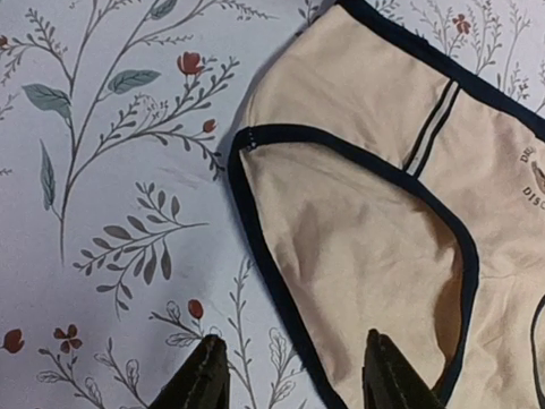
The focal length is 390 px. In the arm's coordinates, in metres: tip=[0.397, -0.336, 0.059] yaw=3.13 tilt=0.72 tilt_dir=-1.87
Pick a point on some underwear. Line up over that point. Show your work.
Underwear: at (416, 207)
Spot straight below the gripper: (263, 316)
Error right in the picture ≈ 0.070 m
Error up in the picture ≈ 0.046 m
Picture right, in the arm's axes = (cos(yaw), sin(yaw)) = (cos(3.13), sin(3.13)) = (-1.000, 0.012)
Picture up, in the arm's axes = (-sin(yaw), cos(yaw)) = (-0.012, -1.000)
Move = error right · picture right + error up · picture up = 0.070 · (-1.000, 0.012) + 0.046 · (-0.012, -1.000) = (-0.071, -0.045) m
Target = tip + move = (0.397, -0.336) + (-0.071, -0.045) = (0.326, -0.381) m
Length of the move = √((-0.071)² + (-0.045)²) = 0.084 m
Lined up before moving (within 0.02 m)? 0.084 ≥ 0.02, so no
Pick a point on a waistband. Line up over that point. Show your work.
Waistband: at (350, 0)
Spot straight below the gripper: (263, 316)
Error right in the picture ≈ 0.041 m
Error up in the picture ≈ 0.149 m
Picture right, in the arm's axes = (cos(yaw), sin(yaw)) = (cos(3.13), sin(3.13)) = (-1.000, 0.012)
Picture up, in the arm's axes = (-sin(yaw), cos(yaw)) = (-0.012, -1.000)
Move = error right · picture right + error up · picture up = 0.041 · (-1.000, 0.012) + 0.149 · (-0.012, -1.000) = (-0.043, -0.149) m
Target = tip + move = (0.397, -0.336) + (-0.043, -0.149) = (0.354, -0.485) m
Length of the move = √((-0.043)² + (-0.149)²) = 0.155 m
Lined up before moving (within 0.02 m)? 0.155 ≥ 0.02, so no
